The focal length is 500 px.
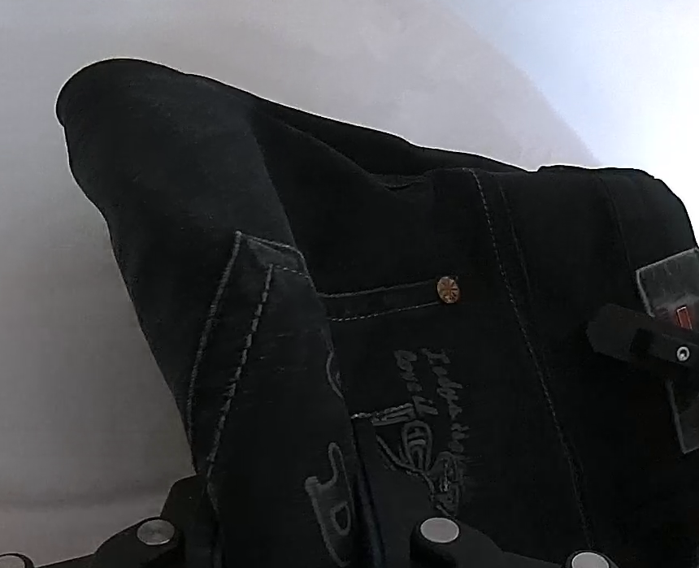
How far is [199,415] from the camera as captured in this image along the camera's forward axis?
8.3cm

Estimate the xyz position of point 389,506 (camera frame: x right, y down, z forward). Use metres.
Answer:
(0.008, 0.039, 0.081)

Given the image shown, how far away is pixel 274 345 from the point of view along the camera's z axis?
0.091 metres

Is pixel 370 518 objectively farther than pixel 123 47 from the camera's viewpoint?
No

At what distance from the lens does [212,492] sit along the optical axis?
7.7 cm

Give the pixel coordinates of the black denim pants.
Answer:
(434,286)

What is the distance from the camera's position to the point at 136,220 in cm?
10.6

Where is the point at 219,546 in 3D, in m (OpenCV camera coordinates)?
(-0.021, 0.043, 0.073)

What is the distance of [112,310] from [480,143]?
421 mm

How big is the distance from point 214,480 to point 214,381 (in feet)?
0.058

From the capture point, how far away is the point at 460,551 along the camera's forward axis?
6.8cm

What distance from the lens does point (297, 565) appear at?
0.236 feet

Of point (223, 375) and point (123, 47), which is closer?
point (223, 375)

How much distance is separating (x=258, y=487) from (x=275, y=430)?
1.1cm

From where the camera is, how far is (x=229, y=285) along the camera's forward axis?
0.307ft

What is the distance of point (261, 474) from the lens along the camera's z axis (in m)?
0.078
